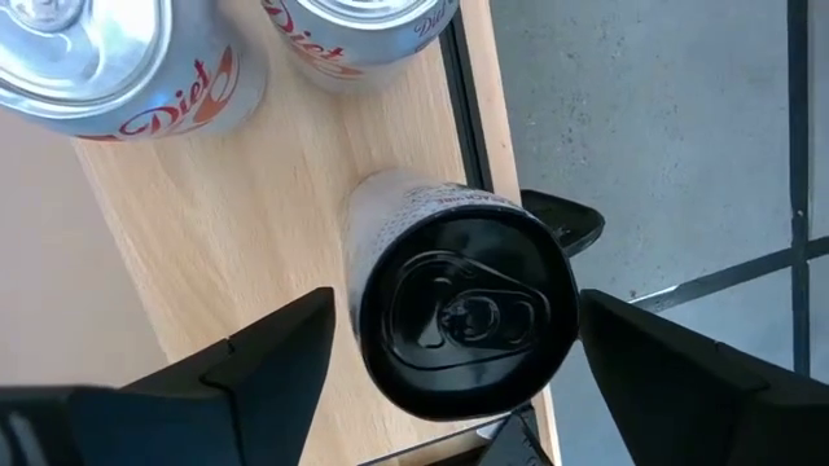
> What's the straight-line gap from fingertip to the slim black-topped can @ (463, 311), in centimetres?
1.5 centimetres.
